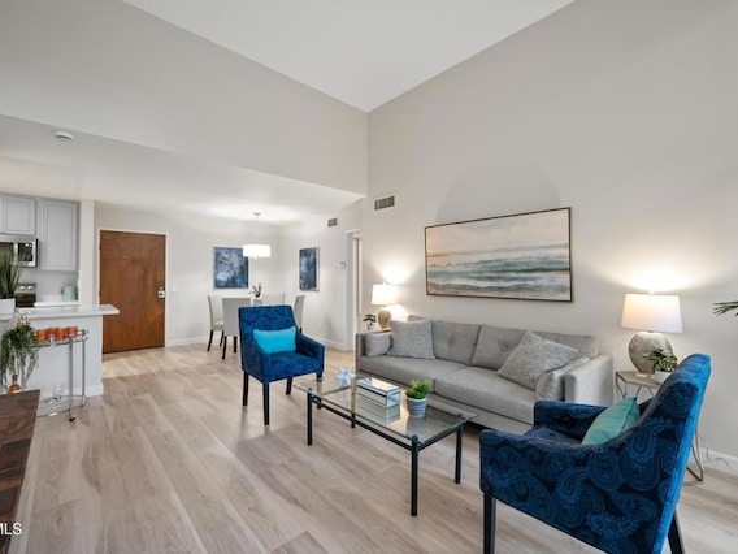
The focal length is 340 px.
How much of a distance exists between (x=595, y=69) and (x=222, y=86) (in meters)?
3.51

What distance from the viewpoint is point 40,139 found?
309cm

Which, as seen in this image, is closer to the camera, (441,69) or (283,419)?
(283,419)

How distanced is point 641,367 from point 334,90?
4.33 metres

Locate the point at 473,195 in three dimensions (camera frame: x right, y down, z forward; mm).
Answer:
(1129, -869, 3652)

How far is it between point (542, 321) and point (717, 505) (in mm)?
1565

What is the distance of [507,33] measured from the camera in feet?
10.9

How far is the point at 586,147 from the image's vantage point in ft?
9.28

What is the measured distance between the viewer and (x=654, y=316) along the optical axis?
2244 millimetres

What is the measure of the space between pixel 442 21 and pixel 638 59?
1.67 meters

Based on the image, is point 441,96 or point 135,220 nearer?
point 441,96

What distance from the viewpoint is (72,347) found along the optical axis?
346 centimetres

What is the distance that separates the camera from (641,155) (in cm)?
254

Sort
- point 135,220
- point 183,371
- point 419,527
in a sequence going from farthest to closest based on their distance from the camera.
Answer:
point 135,220
point 183,371
point 419,527

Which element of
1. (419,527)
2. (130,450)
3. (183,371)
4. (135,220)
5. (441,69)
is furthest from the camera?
(135,220)

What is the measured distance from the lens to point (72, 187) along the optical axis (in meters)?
4.52

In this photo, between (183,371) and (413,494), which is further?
(183,371)

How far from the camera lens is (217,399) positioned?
11.7ft

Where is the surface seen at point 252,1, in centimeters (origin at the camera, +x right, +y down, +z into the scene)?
(-100, -237, 302)

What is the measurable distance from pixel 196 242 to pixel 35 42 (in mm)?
4033

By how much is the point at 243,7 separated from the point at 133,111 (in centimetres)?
134

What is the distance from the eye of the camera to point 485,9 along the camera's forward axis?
3036mm

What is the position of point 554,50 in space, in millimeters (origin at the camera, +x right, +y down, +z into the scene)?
(1671, -2038, 3032)
